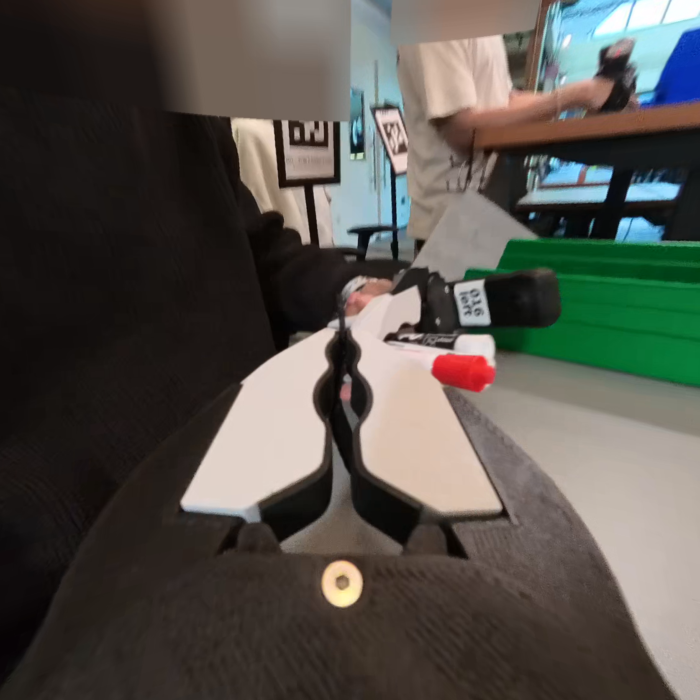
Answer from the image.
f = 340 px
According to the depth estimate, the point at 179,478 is 69 millimetres from the camera.
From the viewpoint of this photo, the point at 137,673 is 41 millimetres away.
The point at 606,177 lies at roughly 3306 millimetres from the camera.
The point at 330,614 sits 47 millimetres from the camera.
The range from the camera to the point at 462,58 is 795 millimetres.
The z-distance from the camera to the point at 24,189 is 184 millimetres.
